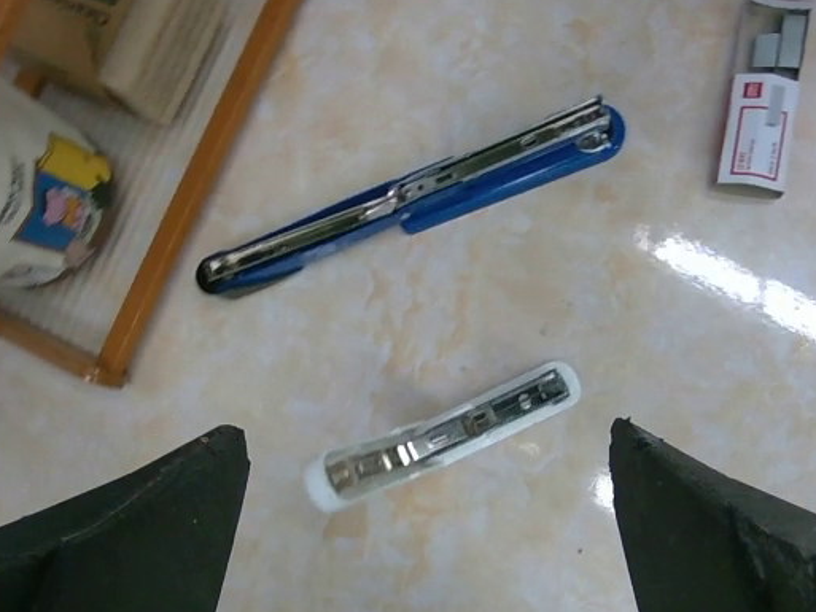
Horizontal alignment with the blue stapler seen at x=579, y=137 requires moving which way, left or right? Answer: right
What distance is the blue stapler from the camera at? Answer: 38.1 cm
